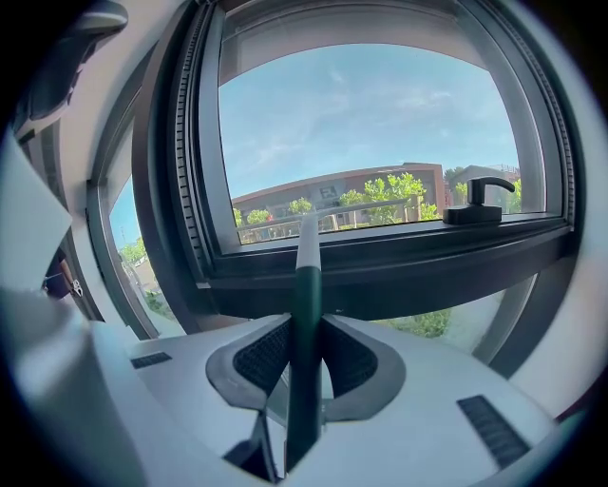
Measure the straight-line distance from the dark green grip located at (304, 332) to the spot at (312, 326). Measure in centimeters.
0.7 centimeters
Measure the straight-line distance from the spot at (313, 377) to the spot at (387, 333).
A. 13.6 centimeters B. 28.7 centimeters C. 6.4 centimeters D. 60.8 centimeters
C.
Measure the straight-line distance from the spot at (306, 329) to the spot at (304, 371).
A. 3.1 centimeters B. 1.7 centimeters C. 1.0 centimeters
A.
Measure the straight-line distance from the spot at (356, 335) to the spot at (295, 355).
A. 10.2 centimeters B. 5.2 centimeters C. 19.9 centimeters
B.
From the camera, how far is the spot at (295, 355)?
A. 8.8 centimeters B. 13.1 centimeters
A.
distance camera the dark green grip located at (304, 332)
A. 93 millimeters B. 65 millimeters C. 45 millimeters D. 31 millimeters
A.
